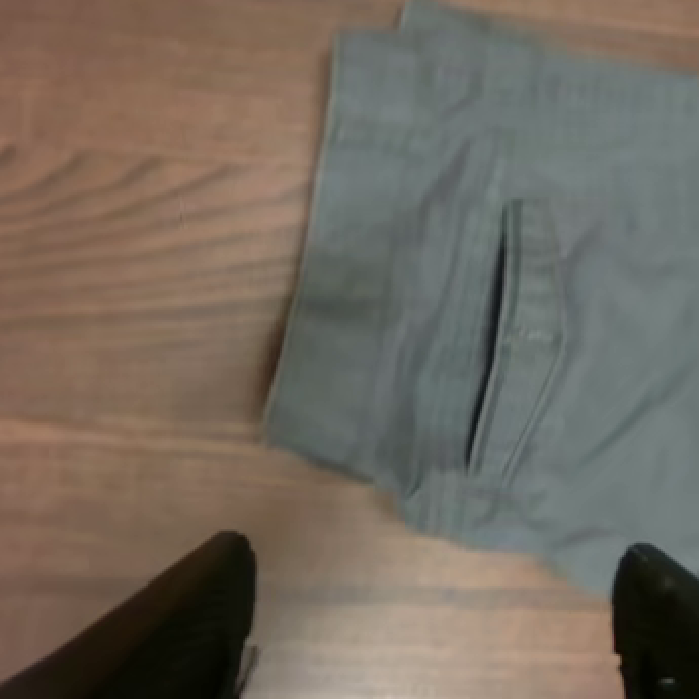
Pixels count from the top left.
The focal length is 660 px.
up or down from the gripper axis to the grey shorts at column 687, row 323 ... down
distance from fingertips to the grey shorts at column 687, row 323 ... 24.9 cm
